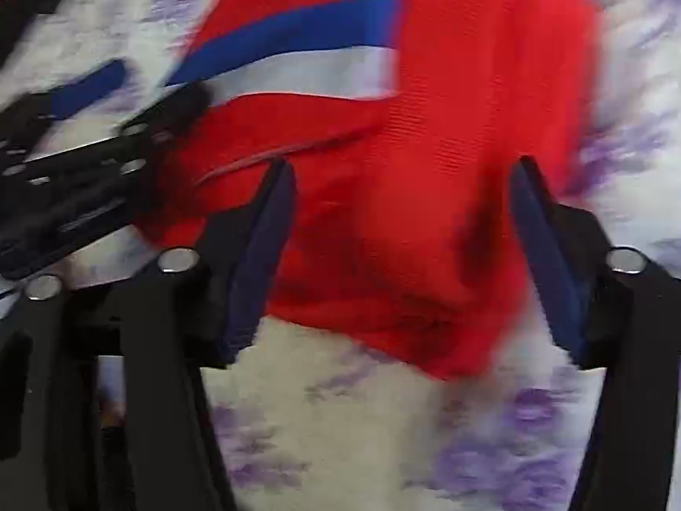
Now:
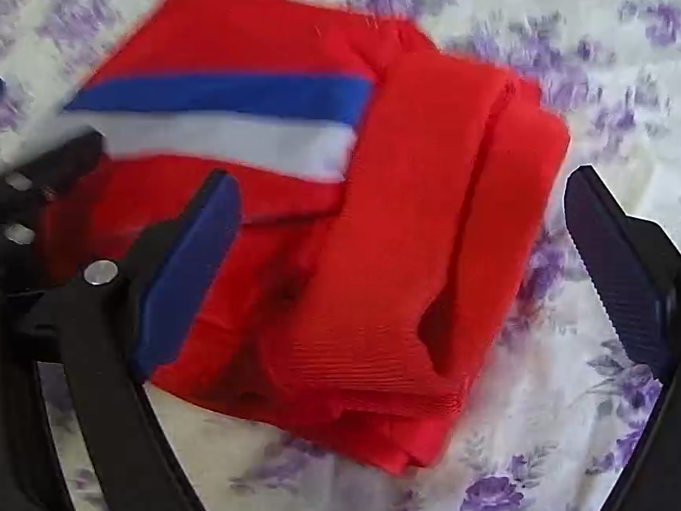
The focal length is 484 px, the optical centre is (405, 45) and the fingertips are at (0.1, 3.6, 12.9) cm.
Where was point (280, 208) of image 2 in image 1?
[333, 130]
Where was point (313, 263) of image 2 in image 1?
[360, 181]
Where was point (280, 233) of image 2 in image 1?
[336, 152]
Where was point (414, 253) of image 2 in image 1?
[440, 165]
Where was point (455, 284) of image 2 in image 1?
[488, 186]
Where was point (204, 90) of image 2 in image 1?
[270, 36]
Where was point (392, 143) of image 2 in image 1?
[417, 56]
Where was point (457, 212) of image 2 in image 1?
[480, 117]
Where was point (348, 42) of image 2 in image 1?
out of view
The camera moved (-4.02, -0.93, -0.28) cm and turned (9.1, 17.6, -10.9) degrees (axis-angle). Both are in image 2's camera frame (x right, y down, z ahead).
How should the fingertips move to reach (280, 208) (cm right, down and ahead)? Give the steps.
In image 1: (333, 130)
Lens distortion: small
With the camera's turn undone = (333, 130) rotated by (-9.1, -17.6, 10.9) degrees = (136, 193)
Disparity in x = 136 - 280 = -144 px
Pixels from centre = 136 - 405 = -269 px
Depth = (focal length × move right - pixels from centre × move ahead) / disparity = (484 × (-4.02) - (-269) × (-0.28)) / (-144) = (-1945.68 - 75.32) / (-144) = -2021 / (-144) = 14.0 cm
Right of the camera ≈ -3.9 cm
Down from the camera ≈ 5.0 cm
Offset = (right, down, depth) - fingertips = (-3.9, 5.0, 14.0) - (0.1, 3.6, 12.9) = (-4.0, 1.4, 1.1) cm
Between the fingers? maybe
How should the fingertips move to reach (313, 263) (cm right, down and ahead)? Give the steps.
In image 1: (360, 181)
Lens distortion: significant, but it mostly cancels in the depth
With the camera's turn undone = (360, 181) rotated by (-9.1, -17.6, 10.9) degrees = (155, 258)
Disparity in x = 155 - 313 = -158 px
Pixels from centre = 155 - 405 = -250 px
Depth = (focal length × move right - pixels from centre × move ahead) / disparity = (484 × (-4.02) - (-250) × (-0.28)) / (-158) = (-1945.68 - 70) / (-158) = -2015.68 / (-158) = 12.8 cm
Right of the camera ≈ -2.7 cm
Down from the camera ≈ 6.3 cm
Offset = (right, down, depth) - fingertips = (-2.7, 6.3, 12.8) - (0.1, 3.6, 12.9) = (-2.8, 2.7, -0.1) cm
Between the fingers? no
